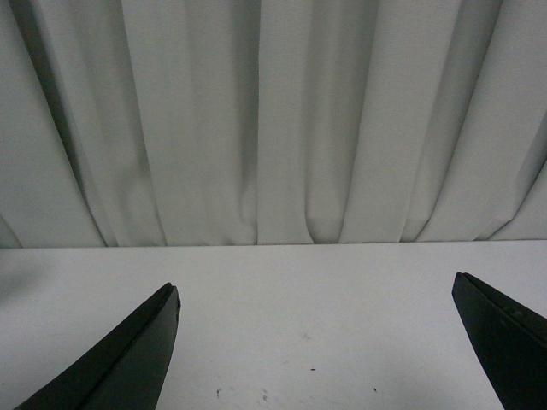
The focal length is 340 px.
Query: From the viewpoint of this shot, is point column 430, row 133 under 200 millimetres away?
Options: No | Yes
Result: No
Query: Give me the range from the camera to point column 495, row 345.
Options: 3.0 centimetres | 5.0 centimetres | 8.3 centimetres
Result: 8.3 centimetres
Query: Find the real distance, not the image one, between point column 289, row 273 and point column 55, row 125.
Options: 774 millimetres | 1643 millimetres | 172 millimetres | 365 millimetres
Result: 365 millimetres
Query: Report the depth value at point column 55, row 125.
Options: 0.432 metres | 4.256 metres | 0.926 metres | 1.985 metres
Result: 0.432 metres
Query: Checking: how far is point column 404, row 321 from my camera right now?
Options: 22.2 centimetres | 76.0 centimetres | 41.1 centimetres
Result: 41.1 centimetres
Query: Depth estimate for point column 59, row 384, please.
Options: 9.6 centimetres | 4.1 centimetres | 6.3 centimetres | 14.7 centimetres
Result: 6.3 centimetres
